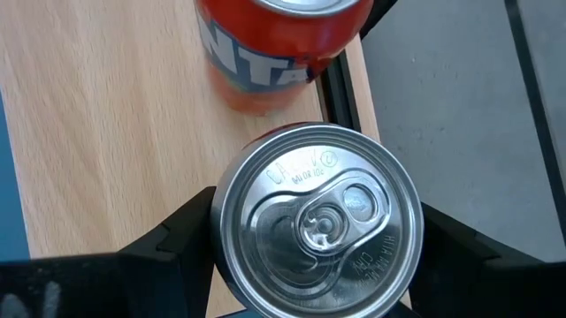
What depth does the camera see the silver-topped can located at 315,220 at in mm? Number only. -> 77
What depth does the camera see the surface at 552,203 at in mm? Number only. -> 1183
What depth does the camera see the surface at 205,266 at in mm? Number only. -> 78
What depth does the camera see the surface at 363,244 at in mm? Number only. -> 78
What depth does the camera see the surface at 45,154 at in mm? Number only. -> 185
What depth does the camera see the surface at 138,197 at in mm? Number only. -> 191
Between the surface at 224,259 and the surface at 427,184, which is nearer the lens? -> surface at 224,259
